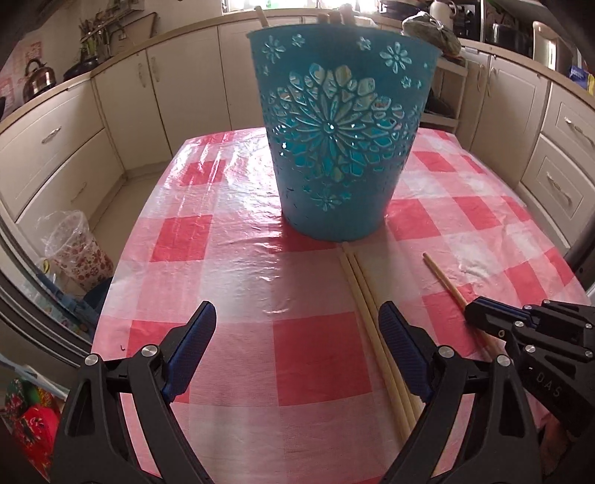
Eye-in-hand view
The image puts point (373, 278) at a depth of 0.164 metres.
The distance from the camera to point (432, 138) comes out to 0.341 metres.
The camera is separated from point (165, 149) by 1.058 metres.
